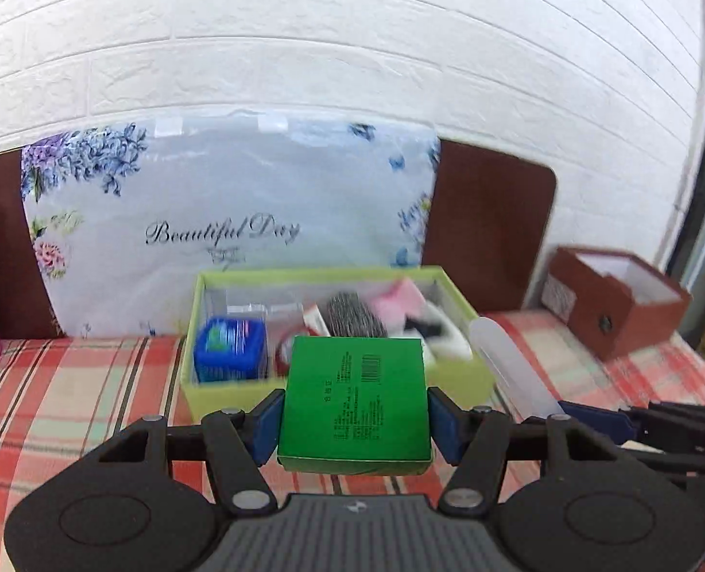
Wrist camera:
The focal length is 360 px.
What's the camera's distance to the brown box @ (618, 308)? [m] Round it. 0.41 m
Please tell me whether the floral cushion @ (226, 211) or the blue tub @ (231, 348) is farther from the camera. the floral cushion
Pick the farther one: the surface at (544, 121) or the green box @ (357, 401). the surface at (544, 121)
